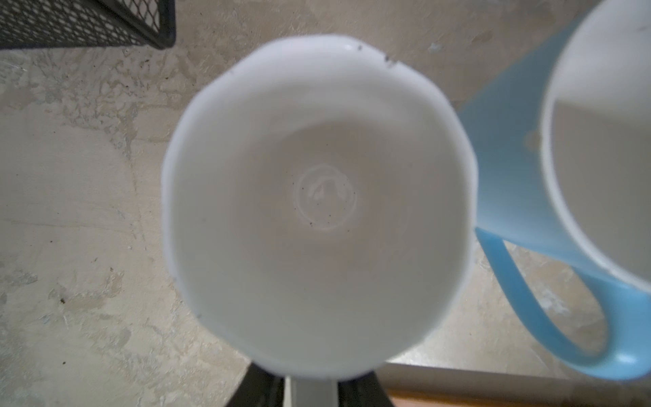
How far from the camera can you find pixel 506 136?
70mm

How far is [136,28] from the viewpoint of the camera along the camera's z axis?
0.085 m

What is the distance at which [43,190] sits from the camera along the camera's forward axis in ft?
0.644

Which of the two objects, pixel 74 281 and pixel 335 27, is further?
pixel 74 281

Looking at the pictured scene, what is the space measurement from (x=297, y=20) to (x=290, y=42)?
0.475 ft

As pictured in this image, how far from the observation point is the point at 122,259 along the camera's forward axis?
0.625ft

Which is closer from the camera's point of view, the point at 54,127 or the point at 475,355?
the point at 475,355

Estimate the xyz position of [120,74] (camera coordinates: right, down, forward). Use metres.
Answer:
(-0.156, -0.093, 0.185)

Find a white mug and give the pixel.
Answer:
(317, 204)

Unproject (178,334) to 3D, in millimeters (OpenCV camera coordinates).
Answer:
(-110, 107, 187)

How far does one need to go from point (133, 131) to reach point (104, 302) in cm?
13.8

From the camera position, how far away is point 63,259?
7.73 inches

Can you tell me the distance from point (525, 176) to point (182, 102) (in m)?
0.210

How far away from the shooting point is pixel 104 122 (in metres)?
0.188

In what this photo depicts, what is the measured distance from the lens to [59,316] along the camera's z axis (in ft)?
0.652

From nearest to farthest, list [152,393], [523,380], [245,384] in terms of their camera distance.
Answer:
[245,384]
[523,380]
[152,393]

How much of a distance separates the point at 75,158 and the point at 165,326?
0.152 m

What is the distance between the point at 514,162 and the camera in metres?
0.068
